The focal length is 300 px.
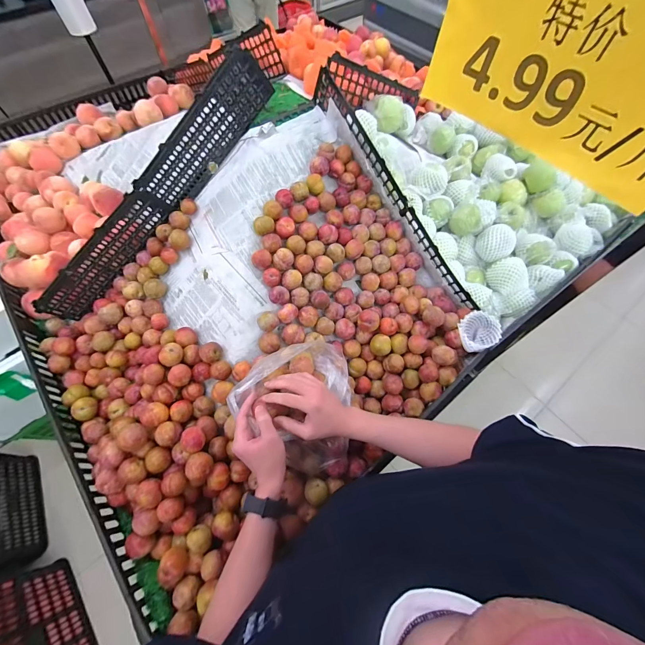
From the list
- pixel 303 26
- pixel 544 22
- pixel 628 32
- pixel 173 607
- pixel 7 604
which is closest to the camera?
pixel 628 32

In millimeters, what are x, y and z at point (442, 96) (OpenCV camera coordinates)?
(157, -296, 396)

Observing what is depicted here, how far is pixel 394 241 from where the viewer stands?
2.421ft

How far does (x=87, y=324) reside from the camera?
2.312ft

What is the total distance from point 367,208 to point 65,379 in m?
0.795

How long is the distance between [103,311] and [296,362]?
0.480 meters

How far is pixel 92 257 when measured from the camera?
0.708 meters

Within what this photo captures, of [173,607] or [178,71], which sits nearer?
[173,607]

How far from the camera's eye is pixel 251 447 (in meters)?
0.460

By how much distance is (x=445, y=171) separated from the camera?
77.5 cm

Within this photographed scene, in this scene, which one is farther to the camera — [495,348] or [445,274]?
[445,274]

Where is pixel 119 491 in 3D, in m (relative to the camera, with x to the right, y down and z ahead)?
(-0.367, 0.305, 0.547)

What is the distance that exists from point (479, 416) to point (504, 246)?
4.000 ft

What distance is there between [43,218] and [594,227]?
145.5 cm

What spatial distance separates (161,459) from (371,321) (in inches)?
19.28

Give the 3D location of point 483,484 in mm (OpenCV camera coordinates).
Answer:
(157, 158, 294)

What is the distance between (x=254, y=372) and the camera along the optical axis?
53.0cm

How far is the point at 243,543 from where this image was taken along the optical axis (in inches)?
16.52

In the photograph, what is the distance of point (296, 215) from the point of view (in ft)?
2.255

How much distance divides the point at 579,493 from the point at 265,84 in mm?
867

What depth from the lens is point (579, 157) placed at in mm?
317

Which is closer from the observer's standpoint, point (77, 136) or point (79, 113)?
point (77, 136)

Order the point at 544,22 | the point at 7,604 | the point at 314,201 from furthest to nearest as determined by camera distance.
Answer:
the point at 7,604 → the point at 314,201 → the point at 544,22
